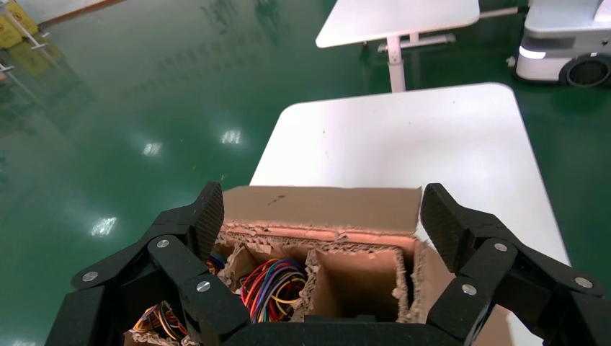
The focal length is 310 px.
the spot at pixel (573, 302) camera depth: 0.08 m
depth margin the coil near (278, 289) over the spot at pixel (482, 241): 0.14 m
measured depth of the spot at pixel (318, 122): 0.79 m
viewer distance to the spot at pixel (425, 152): 0.65 m
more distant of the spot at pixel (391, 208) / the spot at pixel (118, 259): the spot at pixel (391, 208)
